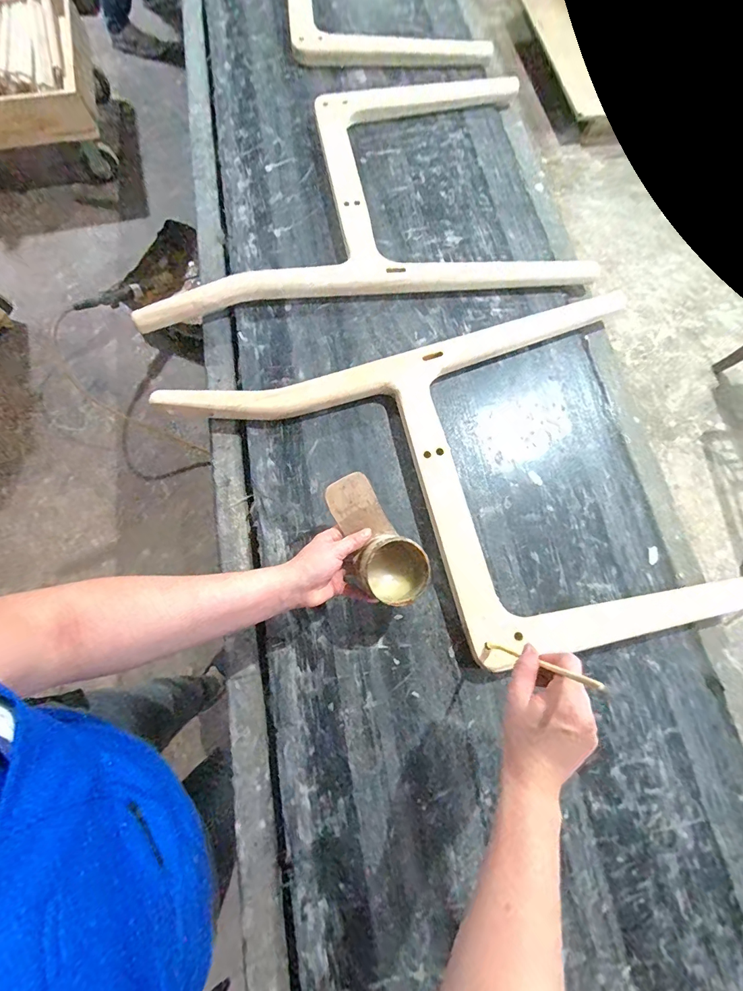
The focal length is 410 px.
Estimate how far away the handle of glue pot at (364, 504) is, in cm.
51.9
